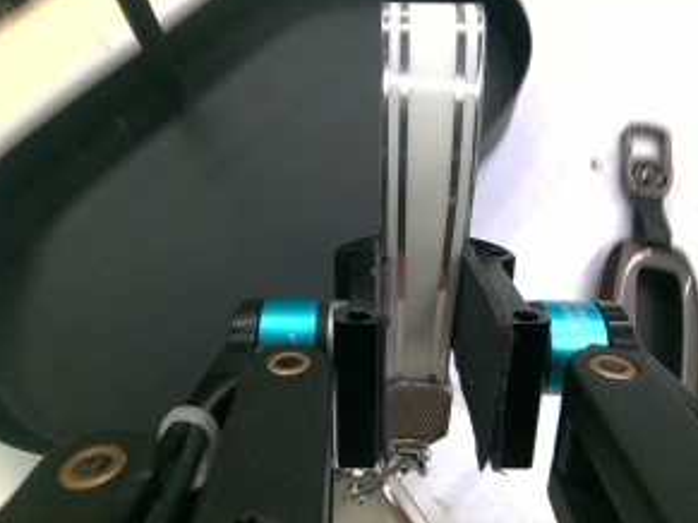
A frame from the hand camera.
1. What's the length of the vector from the white-and-silver key fob seen at (432, 209) to the black tray seen at (159, 257)? [cm]
17.9 cm
2. The white-and-silver key fob seen at (432, 209) — depth? [cm]
8.7 cm
3. Taking the spot at (461, 250) as the closer one, how much farther is the black tray seen at (159, 257)? [cm]
14.5 cm
4. camera to the spot at (305, 308) longer than camera to the spot at (684, 406)? Return a boolean.
True
5. camera to the spot at (452, 51) distance pls
[cm]
7.9 cm
6. how far away is the spot at (644, 135) from the camera in this shot
[cm]
24.5 cm
